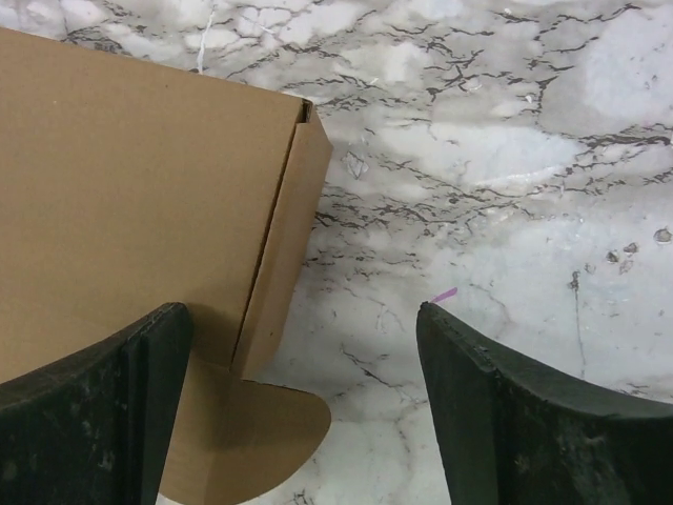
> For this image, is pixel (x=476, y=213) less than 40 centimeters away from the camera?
yes
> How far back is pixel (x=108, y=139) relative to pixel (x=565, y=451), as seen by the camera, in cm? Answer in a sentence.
Subtracting the depth of pixel (x=565, y=451) from that of pixel (x=108, y=139) gives 8.9 centimeters.
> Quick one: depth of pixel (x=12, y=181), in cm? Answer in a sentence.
The camera sees pixel (x=12, y=181) at a depth of 15.4 centimeters.
